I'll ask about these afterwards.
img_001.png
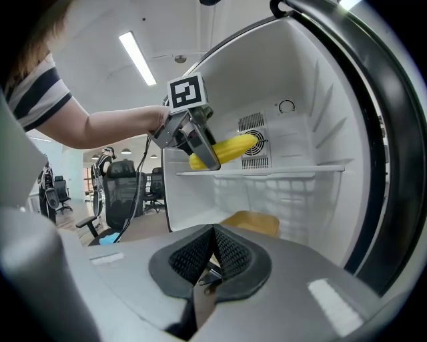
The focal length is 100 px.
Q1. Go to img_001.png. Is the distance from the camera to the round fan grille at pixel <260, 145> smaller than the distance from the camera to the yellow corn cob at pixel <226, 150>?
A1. nope

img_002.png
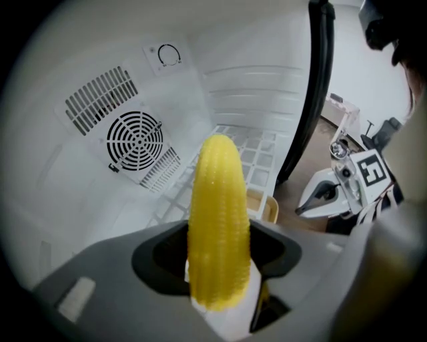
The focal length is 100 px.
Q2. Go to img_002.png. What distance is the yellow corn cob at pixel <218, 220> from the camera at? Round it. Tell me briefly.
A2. It's roughly 0.07 meters from the lens.

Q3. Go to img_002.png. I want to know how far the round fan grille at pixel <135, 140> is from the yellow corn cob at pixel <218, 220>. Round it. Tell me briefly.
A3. It comes to 0.14 meters.

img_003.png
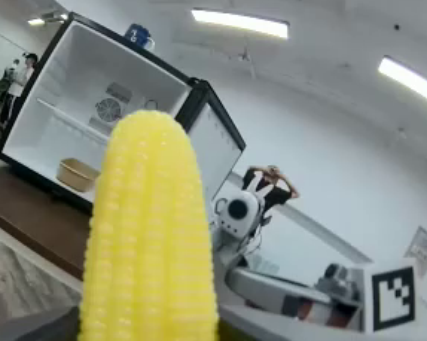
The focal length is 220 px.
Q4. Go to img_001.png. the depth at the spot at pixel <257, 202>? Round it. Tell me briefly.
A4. Around 0.31 meters.

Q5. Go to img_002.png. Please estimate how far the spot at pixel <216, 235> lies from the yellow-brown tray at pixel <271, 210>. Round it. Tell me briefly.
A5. Best guess: 0.23 meters.

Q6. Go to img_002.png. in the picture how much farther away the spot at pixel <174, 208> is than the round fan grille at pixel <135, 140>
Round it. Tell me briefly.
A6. By about 0.03 meters.

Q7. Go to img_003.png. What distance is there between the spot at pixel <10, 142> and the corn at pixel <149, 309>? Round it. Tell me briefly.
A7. I get 0.67 meters.

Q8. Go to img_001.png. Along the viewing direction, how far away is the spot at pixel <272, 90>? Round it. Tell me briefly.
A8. That's 0.22 meters.

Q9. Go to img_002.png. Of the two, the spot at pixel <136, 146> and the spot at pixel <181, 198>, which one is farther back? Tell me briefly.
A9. It would be the spot at pixel <181, 198>.

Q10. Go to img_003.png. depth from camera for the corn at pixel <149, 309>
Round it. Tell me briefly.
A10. 0.08 meters.

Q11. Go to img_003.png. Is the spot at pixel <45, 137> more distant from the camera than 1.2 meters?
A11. nope

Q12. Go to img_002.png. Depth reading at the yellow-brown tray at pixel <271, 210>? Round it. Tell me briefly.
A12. The camera is 0.23 meters from the yellow-brown tray at pixel <271, 210>.

